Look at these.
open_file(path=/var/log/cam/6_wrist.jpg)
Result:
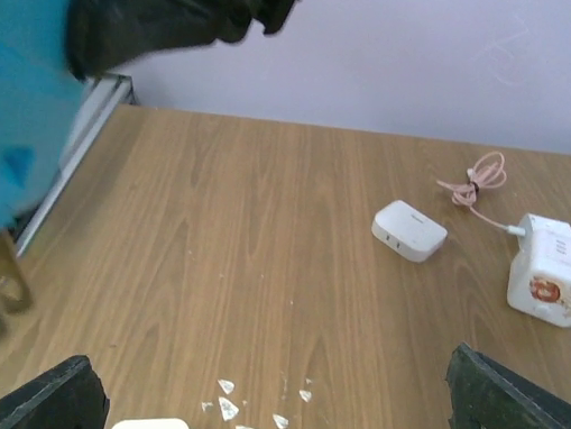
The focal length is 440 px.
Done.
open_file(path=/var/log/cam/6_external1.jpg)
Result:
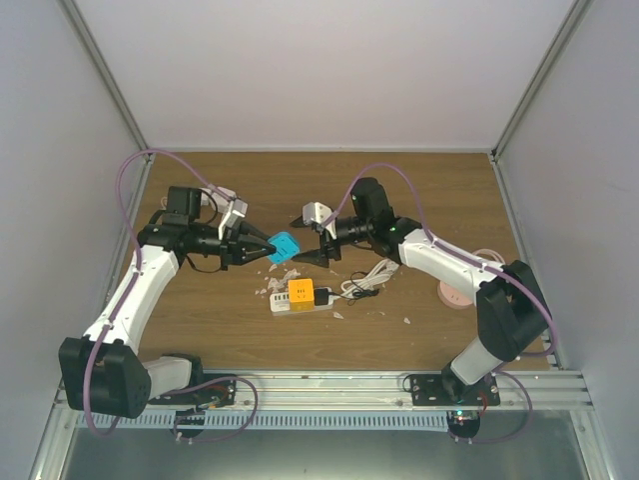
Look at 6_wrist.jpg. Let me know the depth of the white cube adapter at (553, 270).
About 364 millimetres.
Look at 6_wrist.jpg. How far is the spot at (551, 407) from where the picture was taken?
The spot at (551, 407) sits about 66 millimetres away.
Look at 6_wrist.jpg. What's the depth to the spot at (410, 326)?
Close to 375 millimetres.
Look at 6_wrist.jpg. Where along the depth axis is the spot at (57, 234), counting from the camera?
Around 407 millimetres.
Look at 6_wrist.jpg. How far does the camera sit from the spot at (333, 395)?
Its depth is about 322 millimetres.
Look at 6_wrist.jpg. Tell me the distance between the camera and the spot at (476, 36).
Approximately 561 millimetres.
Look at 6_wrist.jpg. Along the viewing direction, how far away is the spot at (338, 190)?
It's about 502 millimetres away.
